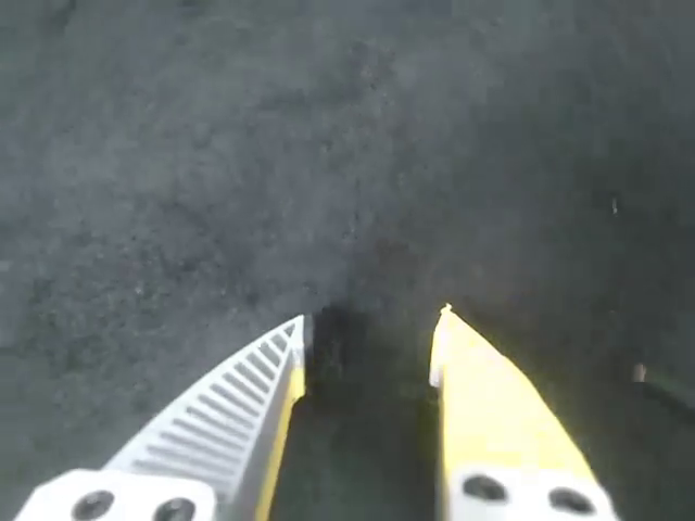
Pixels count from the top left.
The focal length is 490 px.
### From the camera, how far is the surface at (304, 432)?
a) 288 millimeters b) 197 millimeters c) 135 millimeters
c)

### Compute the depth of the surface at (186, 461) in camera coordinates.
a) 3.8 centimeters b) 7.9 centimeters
b)

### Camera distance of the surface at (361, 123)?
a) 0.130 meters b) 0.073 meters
a)

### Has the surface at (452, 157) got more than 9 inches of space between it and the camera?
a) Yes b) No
b)

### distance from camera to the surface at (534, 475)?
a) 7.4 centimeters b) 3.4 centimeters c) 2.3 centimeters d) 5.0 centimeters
a)

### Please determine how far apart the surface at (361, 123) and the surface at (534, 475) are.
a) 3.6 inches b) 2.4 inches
a)

